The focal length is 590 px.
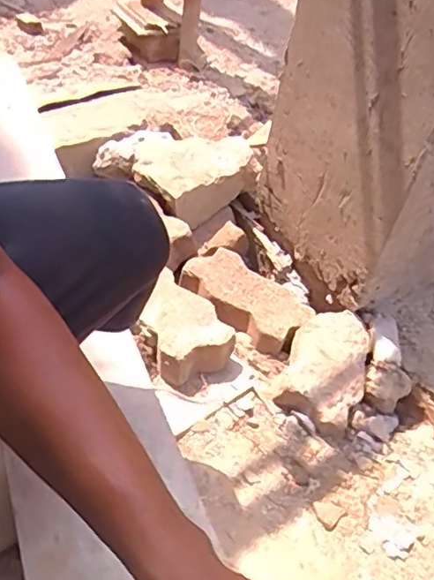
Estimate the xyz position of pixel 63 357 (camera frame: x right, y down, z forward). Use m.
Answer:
(-0.094, 0.041, 0.359)

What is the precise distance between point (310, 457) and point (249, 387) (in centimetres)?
12.7

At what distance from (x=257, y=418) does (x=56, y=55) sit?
0.984 meters

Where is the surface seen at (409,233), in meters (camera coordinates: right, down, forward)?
(0.265, -0.078, 0.804)

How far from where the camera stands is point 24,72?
1243 millimetres

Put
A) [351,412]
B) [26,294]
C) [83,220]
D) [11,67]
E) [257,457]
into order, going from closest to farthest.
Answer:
[26,294], [83,220], [257,457], [351,412], [11,67]

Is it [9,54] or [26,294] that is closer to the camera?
[26,294]

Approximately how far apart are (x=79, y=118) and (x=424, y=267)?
27.80 inches

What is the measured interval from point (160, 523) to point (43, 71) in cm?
116.4

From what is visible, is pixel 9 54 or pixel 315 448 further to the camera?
pixel 9 54

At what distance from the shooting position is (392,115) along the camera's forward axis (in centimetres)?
69.1

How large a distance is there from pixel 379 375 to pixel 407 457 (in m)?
0.116

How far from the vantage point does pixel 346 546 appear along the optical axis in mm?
665

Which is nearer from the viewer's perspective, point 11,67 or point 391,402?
point 391,402

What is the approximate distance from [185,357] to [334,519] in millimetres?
275

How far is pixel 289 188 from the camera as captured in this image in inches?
36.43

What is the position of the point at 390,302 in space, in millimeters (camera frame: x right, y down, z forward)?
(260, 19, 877)

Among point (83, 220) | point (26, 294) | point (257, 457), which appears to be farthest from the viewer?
point (257, 457)

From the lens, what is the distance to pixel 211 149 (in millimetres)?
1020

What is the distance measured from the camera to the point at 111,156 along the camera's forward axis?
105.7 centimetres

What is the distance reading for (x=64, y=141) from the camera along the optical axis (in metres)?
1.108

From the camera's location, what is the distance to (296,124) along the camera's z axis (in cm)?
86.7

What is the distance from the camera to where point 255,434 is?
30.35 inches
